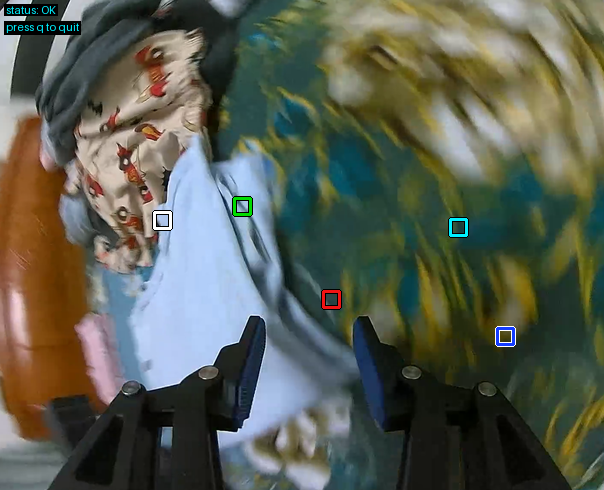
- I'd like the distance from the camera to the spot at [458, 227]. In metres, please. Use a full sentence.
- From where the picture was taken, the spot at [458, 227] is about 0.107 metres away.
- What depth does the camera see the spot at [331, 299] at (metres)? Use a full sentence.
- By my estimate, the spot at [331, 299] is 0.150 metres from the camera.
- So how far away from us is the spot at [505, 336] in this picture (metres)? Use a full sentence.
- The spot at [505, 336] sits 0.089 metres from the camera.
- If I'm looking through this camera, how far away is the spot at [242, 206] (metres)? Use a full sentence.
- Along the camera's viewing axis, the spot at [242, 206] is 0.178 metres out.
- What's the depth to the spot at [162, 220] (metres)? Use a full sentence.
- From where the picture was taken, the spot at [162, 220] is about 0.246 metres away.
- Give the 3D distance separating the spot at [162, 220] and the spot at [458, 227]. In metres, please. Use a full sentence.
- The actual distance between the spot at [162, 220] and the spot at [458, 227] is close to 0.260 metres.
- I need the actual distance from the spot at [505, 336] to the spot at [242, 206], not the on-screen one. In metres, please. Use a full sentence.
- In the real scene, the spot at [505, 336] and the spot at [242, 206] are separated by 0.175 metres, point to point.
